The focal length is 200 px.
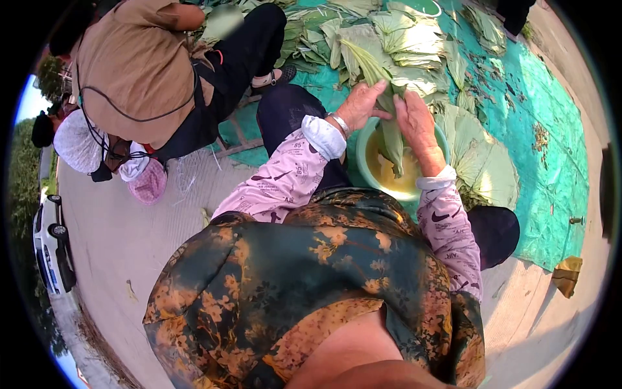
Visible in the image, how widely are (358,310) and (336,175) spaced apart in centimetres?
30.7

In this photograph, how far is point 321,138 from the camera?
309 millimetres

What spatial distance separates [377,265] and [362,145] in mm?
541

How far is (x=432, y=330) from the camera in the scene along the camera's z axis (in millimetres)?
149

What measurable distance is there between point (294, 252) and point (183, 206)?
38.40 inches

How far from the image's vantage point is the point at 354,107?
309mm

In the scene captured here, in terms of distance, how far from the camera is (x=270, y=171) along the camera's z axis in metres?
0.317

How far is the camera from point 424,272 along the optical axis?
7.99 inches

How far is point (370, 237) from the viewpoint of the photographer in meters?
0.232

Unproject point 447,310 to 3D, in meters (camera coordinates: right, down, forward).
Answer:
(0.150, 0.129, 0.153)

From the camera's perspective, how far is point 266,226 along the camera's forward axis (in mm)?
208

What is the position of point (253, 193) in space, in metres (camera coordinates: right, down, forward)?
(-0.091, 0.000, 0.299)

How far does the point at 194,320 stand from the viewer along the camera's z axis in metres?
0.116

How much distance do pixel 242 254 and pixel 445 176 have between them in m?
0.317

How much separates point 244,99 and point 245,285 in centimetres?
78.8

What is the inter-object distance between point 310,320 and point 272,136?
12.71 inches

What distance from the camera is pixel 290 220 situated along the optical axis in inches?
11.44

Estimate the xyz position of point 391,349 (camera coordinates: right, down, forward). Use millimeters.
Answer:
(76, 149, 135)
